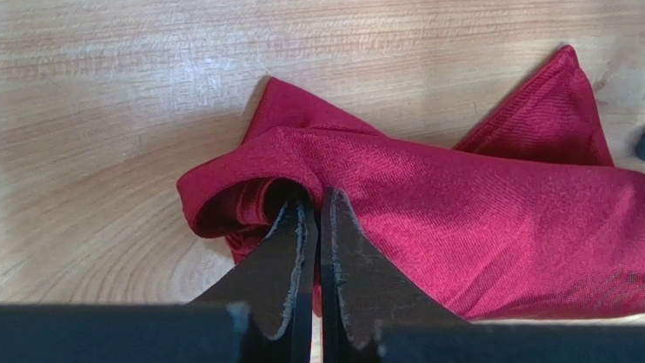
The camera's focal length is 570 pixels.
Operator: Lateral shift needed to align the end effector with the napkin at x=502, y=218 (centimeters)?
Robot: From here, 5.4 cm right.
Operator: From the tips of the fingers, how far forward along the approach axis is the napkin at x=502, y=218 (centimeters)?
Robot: It's 0.7 cm.
